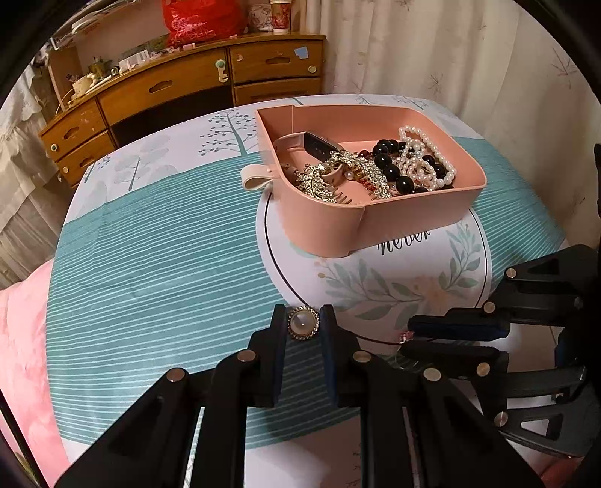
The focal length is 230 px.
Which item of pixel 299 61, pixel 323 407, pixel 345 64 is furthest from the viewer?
pixel 299 61

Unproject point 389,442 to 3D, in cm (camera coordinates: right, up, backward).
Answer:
(2.3, -4.8, -4.1)

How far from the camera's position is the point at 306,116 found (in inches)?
7.20

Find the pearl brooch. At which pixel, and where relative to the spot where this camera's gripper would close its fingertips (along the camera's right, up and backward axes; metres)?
(303, 323), offset (0.003, -0.004, 0.005)

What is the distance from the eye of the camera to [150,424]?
0.149 ft

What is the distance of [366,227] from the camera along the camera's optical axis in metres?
0.13

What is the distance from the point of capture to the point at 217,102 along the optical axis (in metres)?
0.67

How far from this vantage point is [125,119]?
556mm

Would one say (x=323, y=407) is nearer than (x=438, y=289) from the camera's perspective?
Yes

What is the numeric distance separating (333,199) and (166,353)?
5.73 inches

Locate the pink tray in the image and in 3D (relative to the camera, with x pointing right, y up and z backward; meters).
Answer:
[379,221], at (0.047, 0.020, -0.129)

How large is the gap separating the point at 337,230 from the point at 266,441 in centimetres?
12.3

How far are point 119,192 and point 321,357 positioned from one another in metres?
0.25

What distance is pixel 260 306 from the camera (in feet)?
0.43

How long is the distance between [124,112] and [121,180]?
679 mm

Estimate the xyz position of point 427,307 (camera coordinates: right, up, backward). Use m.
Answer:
(0.084, -0.035, -0.132)

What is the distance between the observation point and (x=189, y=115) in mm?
668

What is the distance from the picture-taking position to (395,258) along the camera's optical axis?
0.15 m

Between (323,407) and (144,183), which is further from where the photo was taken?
(144,183)
